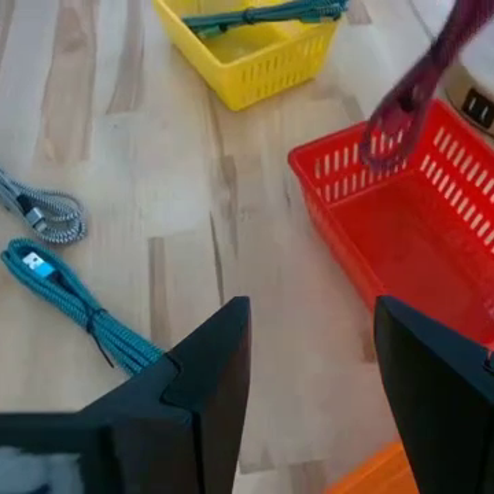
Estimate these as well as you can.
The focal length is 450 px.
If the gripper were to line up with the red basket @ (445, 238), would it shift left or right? right
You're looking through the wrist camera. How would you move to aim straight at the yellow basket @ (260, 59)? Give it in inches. 1.0 inches to the left, then 2.7 inches up
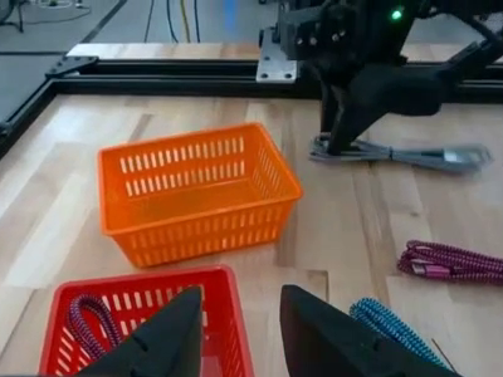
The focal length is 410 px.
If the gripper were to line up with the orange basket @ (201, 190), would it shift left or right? left
